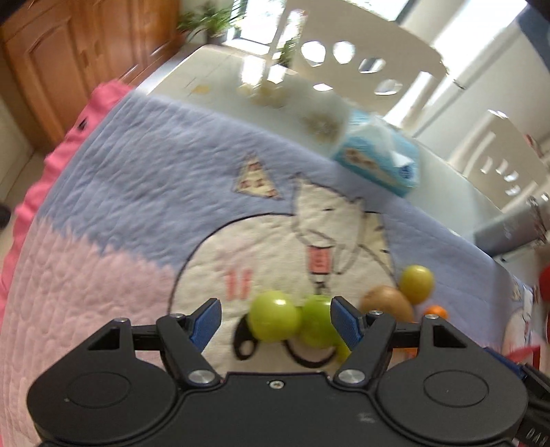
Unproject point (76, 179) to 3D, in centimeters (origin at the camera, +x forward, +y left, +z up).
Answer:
(22.1, 22.8, 6.9)

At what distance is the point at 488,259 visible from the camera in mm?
354

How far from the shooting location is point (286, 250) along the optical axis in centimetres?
27.0

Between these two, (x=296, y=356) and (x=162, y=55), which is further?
(x=162, y=55)

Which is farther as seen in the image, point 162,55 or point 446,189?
point 162,55

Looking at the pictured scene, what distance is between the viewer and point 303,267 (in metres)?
0.269

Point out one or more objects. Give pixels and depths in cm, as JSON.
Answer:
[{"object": "cartoon cat", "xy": [319, 234], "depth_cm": 28.6}]

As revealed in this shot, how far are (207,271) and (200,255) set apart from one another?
0.017 meters

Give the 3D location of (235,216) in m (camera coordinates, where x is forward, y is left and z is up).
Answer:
(0.268, 0.043, 0.024)

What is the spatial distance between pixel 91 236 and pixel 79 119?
17.0 cm

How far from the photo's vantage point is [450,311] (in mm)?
308

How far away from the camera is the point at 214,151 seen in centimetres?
28.1

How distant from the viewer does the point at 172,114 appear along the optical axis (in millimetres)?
281

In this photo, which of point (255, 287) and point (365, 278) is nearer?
point (255, 287)

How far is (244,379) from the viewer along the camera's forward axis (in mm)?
59

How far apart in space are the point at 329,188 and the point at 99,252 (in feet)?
0.885

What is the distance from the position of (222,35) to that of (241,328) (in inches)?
73.83

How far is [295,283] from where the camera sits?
0.261m
